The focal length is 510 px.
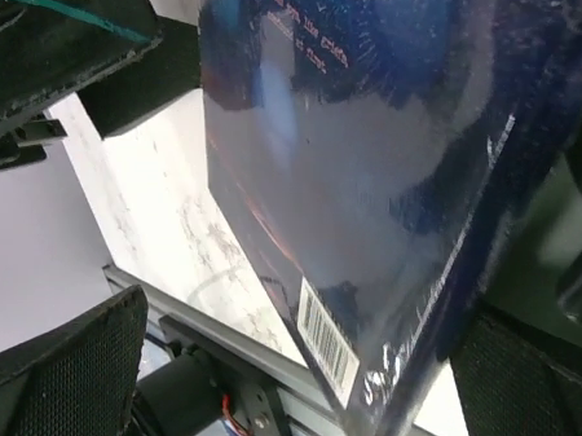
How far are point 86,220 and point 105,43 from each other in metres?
0.58

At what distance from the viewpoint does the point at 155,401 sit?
379mm

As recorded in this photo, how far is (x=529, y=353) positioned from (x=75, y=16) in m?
0.13

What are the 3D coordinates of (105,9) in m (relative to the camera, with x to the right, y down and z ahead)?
(-0.047, -0.053, 0.130)

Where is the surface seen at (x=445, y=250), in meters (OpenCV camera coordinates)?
(0.031, 0.006, 0.100)

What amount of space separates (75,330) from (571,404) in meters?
0.10

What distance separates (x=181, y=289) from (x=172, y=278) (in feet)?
0.05

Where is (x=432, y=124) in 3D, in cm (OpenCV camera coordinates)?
(2.6, -1.7, 9.3)

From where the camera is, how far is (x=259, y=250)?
20.4 centimetres

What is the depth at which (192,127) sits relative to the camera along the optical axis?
288 millimetres

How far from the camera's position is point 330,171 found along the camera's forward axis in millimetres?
132

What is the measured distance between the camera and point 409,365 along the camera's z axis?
0.407ft

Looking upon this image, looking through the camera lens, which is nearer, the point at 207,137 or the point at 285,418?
the point at 207,137

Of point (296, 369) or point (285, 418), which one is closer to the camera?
point (296, 369)

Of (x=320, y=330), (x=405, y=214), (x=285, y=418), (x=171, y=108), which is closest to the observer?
(x=405, y=214)

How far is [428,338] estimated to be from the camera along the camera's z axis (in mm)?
115

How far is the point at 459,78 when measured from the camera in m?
0.08

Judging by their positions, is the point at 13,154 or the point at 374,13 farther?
the point at 13,154

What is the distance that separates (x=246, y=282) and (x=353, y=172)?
207 millimetres

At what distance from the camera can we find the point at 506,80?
76 mm

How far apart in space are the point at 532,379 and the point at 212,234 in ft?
0.84

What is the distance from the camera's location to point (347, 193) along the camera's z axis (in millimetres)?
127

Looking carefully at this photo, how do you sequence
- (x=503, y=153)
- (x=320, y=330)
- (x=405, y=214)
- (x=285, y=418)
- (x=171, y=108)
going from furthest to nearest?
(x=285, y=418) > (x=171, y=108) > (x=320, y=330) > (x=405, y=214) > (x=503, y=153)
